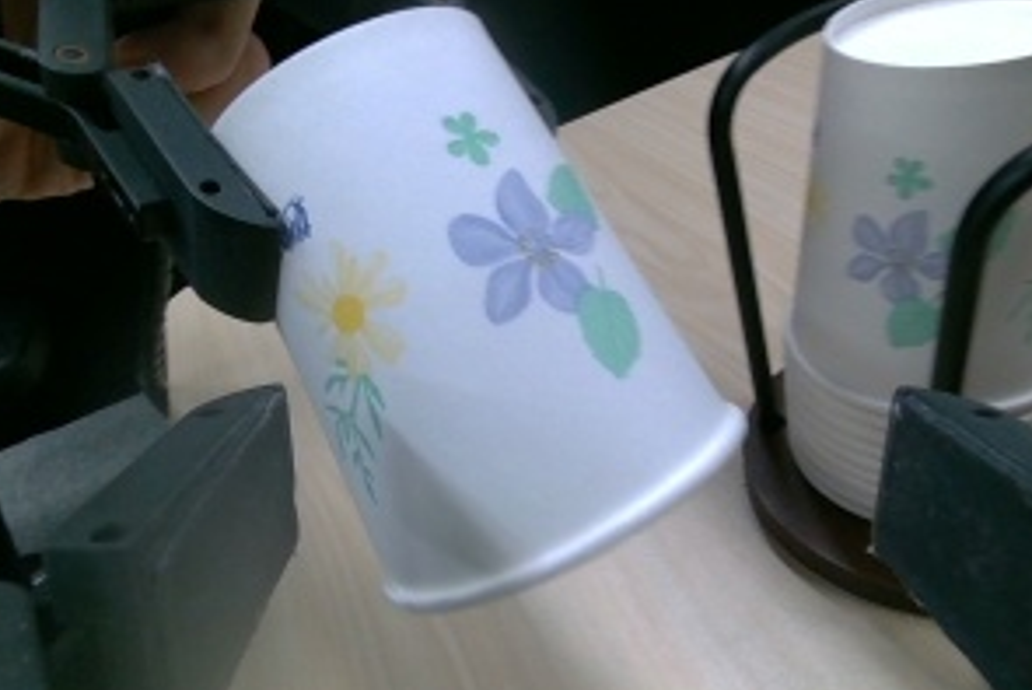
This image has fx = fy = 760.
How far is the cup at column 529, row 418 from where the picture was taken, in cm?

Close to 11.0 centimetres.

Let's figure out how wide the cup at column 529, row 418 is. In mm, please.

54 millimetres or so.

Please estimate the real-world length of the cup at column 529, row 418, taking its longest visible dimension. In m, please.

My estimate is 0.087 metres.

